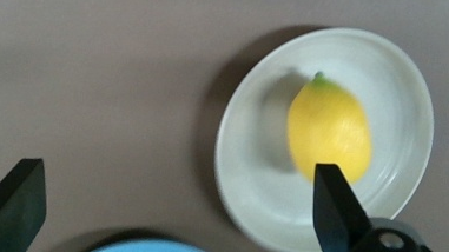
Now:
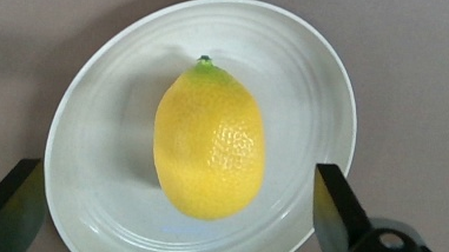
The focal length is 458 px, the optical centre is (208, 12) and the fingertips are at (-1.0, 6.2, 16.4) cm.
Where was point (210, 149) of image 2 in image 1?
[335, 136]
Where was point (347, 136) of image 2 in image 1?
[426, 124]
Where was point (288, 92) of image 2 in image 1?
[377, 94]
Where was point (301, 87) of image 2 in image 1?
[386, 90]
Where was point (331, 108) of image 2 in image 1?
[411, 105]
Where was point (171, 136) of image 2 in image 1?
[305, 129]
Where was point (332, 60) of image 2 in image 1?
[410, 69]
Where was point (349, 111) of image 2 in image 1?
[426, 106]
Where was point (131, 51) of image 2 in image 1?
[265, 73]
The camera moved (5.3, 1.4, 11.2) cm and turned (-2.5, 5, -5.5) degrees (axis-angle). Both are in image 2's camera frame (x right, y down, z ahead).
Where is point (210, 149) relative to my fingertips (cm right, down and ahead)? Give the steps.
In image 1: (335, 136)
Lens distortion: small
Corrected for the turn = (335, 136) rotated by (2.5, -5, 5.5) degrees = (281, 122)
Parallax in x = 281 - 210 = 71 px
Pixels from centre = 281 - 208 = 73 px
Depth = (focal length * move right - pixels from centre * move ahead) / parallax = (458 * 5.3 - 73 * 11.2) / 71 = (2427.4 - 817.6) / 71 = 1609.8 / 71 = 22.7 cm
Right of the camera = (x - centre x) * depth / focal length = (210 - 208) * 22.7 / 458 = 0.1 cm
Down from the camera = (y - centre y) * depth / focal length = (149 - 12) * 22.7 / 458 = 6.8 cm
From the fingertips = (right, down, depth) - fingertips = (0.1, 6.8, 22.7) - (-1.0, 6.2, 16.4) = (1.1, 0.6, 6.3) cm
Between the fingers? no
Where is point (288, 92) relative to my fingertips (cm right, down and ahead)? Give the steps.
In image 1: (377, 94)
Lens distortion: small
Corrected for the turn = (377, 94) rotated by (2.5, -5, 5.5) degrees = (325, 85)
Parallax in x = 325 - 288 = 37 px
Pixels from centre = 325 - 208 = 117 px
Depth = (focal length * move right - pixels from centre * move ahead) / parallax = (458 * 5.3 - 117 * 11.2) / 37 = (2427.4 - 1310.4) / 37 = 1117 / 37 = 30.2 cm
Right of the camera = (x - centre x) * depth / focal length = (288 - 208) * 30.2 / 458 = 5.3 cm
Down from the camera = (y - centre y) * depth / focal length = (92 - 12) * 30.2 / 458 = 5.3 cm
From the fingertips = (right, down, depth) - fingertips = (5.3, 5.3, 30.2) - (-1.0, 6.2, 16.4) = (6.3, -0.9, 13.8) cm
Between the fingers? no
